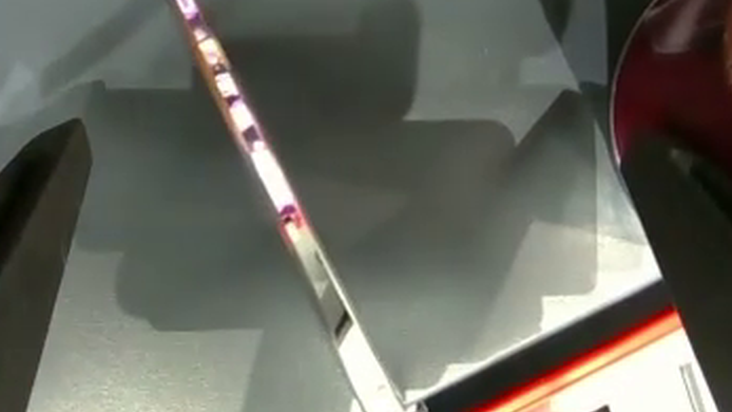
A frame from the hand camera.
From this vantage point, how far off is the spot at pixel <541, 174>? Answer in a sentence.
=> That's 15.0 cm.
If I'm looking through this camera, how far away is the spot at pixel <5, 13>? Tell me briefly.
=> 13.4 cm from the camera.
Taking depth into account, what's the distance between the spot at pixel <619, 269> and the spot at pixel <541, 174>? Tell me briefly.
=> Roughly 2.7 cm in a straight line.
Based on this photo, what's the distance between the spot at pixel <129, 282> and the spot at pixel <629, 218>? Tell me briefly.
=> Approximately 10.7 cm.
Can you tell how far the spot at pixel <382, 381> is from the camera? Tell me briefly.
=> Depth: 15.0 cm.
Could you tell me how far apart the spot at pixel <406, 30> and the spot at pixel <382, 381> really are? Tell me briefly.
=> About 7.4 cm, straight-line.
